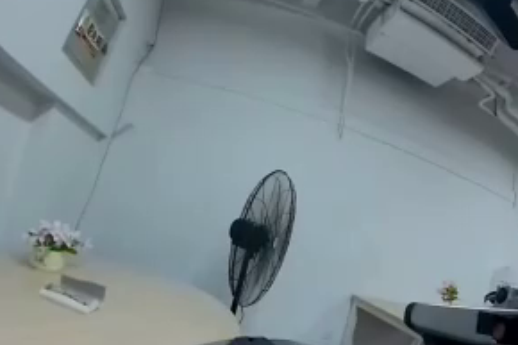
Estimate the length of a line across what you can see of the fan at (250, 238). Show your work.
True span: about 35.6 cm
Endpoints: (228, 231), (284, 250)
Span in pixels = sqrt((284 - 228)^2 + (250 - 231)^2) = 59 px
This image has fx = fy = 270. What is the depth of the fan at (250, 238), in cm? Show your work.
Depth = focal length * true span / span in pixels = 270 * 35.6 / 59 = 162.9 cm
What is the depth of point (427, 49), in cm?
187.1
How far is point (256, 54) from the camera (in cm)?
218.8
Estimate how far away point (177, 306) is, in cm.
91.0
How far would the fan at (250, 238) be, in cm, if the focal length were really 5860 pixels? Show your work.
Depth = focal length * true span / span in pixels = 5860 * 35.6 / 59 = 3535.9 cm
